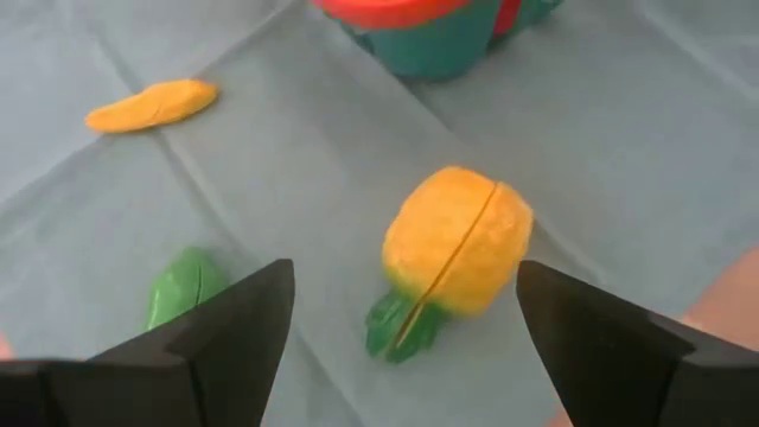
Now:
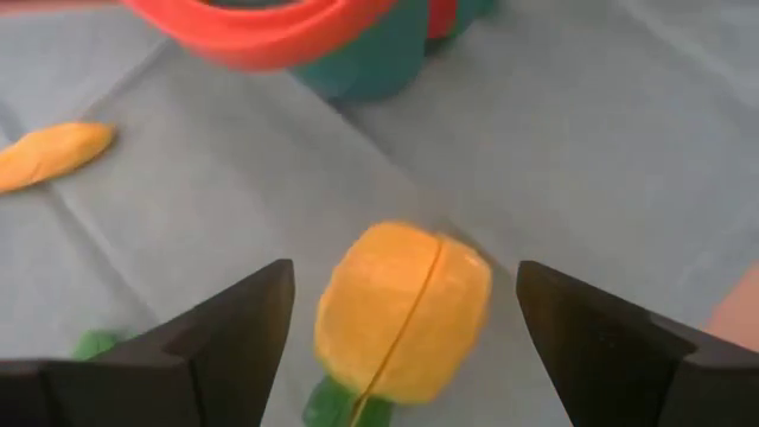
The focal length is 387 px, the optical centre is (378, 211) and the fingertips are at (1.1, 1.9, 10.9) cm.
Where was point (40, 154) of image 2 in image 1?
[160, 103]
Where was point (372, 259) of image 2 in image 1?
[439, 192]
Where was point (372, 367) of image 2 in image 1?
[434, 271]
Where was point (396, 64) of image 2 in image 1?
[465, 49]
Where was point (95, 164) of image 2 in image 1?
[199, 116]
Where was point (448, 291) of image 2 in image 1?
[499, 220]
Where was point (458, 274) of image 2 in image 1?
[507, 209]
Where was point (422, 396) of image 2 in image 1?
[470, 304]
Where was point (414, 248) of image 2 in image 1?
[474, 185]
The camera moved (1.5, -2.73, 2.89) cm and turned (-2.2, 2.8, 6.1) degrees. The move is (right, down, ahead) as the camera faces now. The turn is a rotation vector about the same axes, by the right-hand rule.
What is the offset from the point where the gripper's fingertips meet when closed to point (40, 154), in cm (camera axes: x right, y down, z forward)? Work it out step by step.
In image 1: (160, 103)
Lens distortion: small
Corrected for the turn = (160, 103) rotated by (2.2, -2.8, -6.1) degrees = (120, 109)
Parallax in x = 120 − 40 = 80 px
Pixels from centre = 120 − 378 = -258 px
Depth = (focal length × move right − pixels from centre × move ahead) ÷ parallax = (387 × 1.5 − (-258) × 2.89) ÷ 80 = (580.5 − (-745.62)) ÷ 80 = 1326.12 ÷ 80 = 16.6 cm
Right of the camera ≈ -14.7 cm
Down from the camera ≈ -2.5 cm
From the fingertips = (right, down, depth) − fingertips = (-14.7, -2.5, 16.6) − (1.1, 1.9, 10.9) = (-15.8, -4.4, 5.7) cm
Is that point where the fingertips would close? no
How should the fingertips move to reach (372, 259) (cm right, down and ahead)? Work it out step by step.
In image 1: (439, 192)
Lens distortion: small
Corrected for the turn = (439, 192) rotated by (2.2, -2.8, -6.1) degrees = (417, 172)
Parallax in y = 172 − 259 = -87 px
Pixels from centre = 172 − 211 = -39 px
Depth = (focal length × move down − pixels from centre × move ahead) ÷ parallax = (387 × (-2.73) − (-39) × 2.89) ÷ (-87) = (-1056.51 − (-112.71)) ÷ (-87) = -943.8 ÷ (-87) = 10.8 cm
Right of the camera = (x − centre x) × depth ÷ focal length = (372 − 378) × 10.8 ÷ 387 = -0.2 cm
Down from the camera = (y − centre y) × depth ÷ focal length = (259 − 211) × 10.8 ÷ 387 = 1.3 cm
From the fingertips = (right, down, depth) − fingertips = (-0.2, 1.3, 10.8) − (1.1, 1.9, 10.9) = (-1.3, -0.6, -0.1) cm
Is that point where the fingertips would close? yes
